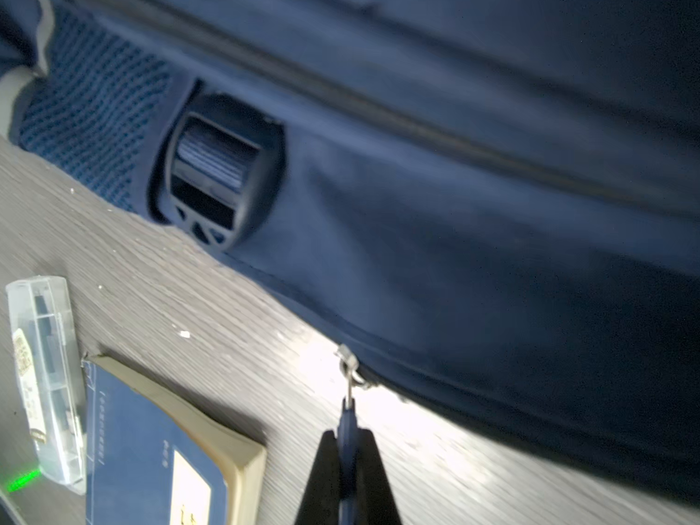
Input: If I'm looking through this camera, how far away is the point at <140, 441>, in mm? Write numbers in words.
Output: One hundred seventy-five millimetres.
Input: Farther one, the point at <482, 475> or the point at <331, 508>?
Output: The point at <482, 475>.
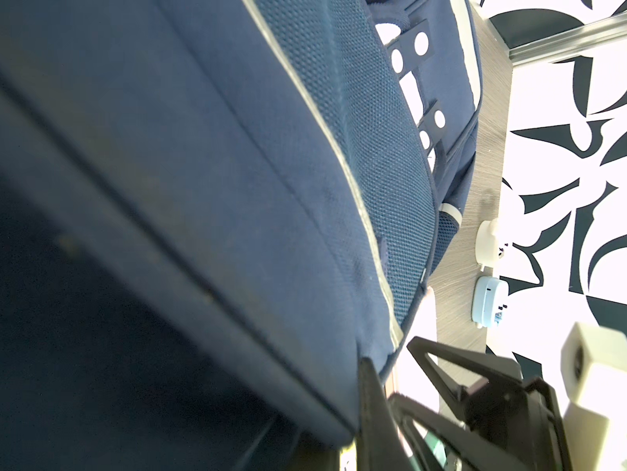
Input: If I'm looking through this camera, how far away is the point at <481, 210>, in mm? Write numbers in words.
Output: Four hundred seventy-seven millimetres.
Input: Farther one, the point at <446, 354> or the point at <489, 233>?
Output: The point at <489, 233>.
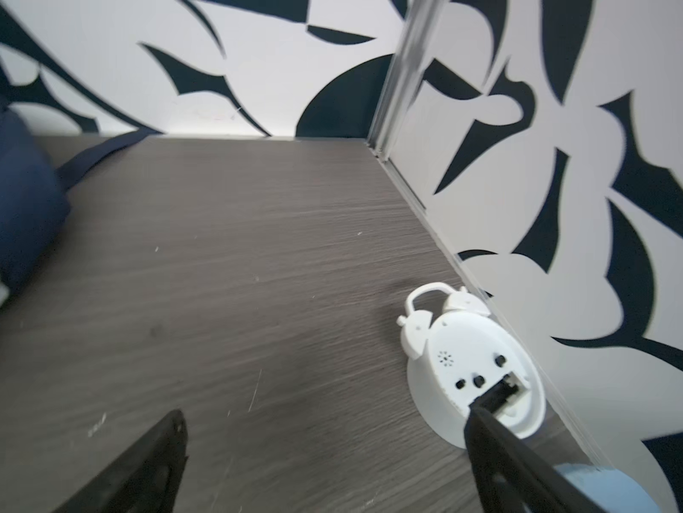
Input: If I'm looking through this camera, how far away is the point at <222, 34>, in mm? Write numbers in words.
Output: Three hundred thirty-six millimetres.
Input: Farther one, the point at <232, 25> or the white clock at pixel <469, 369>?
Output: The point at <232, 25>.
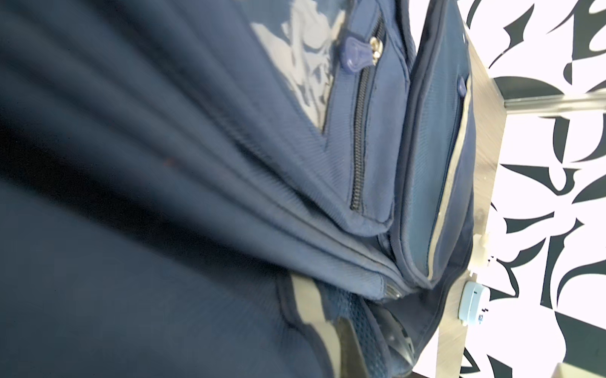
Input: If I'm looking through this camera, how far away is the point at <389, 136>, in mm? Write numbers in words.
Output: One hundred forty-seven millimetres.
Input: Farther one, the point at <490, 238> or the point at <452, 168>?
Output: The point at <490, 238>.
